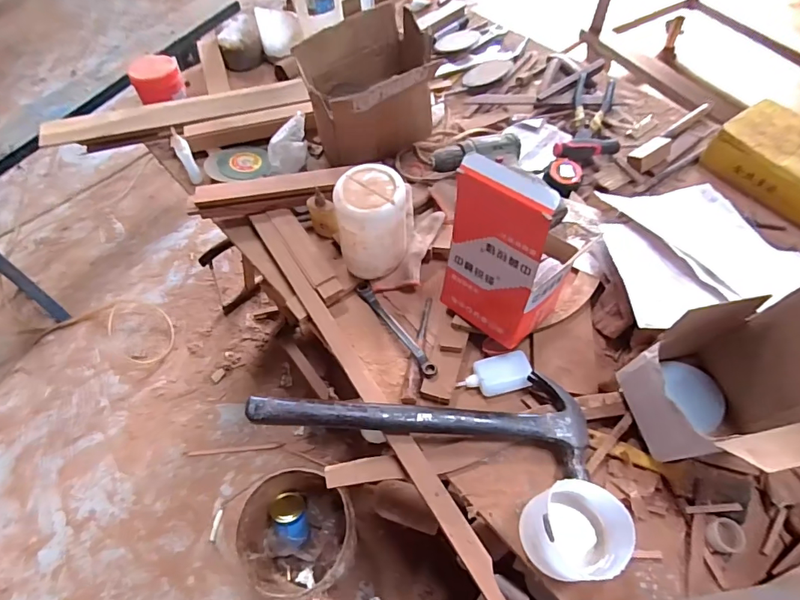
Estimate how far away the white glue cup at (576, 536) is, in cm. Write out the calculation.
Opposite edges: (518, 530), (636, 530)
Real size ≈ 12.6 cm
Size in pixels = 636 - 518 = 118 px
Focal length ≈ 460 px
Distance from the camera = focal length * real size / size in pixels = 460 * 12.6 / 118 = 49.1 cm
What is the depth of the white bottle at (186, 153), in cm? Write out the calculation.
Opposite edges: (171, 129), (200, 184)
Real size ≈ 11.3 cm
Size in pixels = sqrt((200 - 171)^2 + (184 - 129)^2) = 62 px
Distance from the camera = focal length * real size / size in pixels = 460 * 11.3 / 62 = 83.8 cm
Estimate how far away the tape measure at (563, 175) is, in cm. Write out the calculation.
Opposite edges: (550, 163), (578, 188)
Real size ≈ 6.2 cm
Size in pixels = sqrt((578 - 550)^2 + (188 - 163)^2) = 38 px
Distance from the camera = focal length * real size / size in pixels = 460 * 6.2 / 38 = 75.1 cm
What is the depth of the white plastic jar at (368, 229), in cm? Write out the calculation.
Opposite edges: (371, 163), (371, 281)
Real size ≈ 17.0 cm
Size in pixels = 281 - 163 = 118 px
Distance from the camera = focal length * real size / size in pixels = 460 * 17.0 / 118 = 66.3 cm
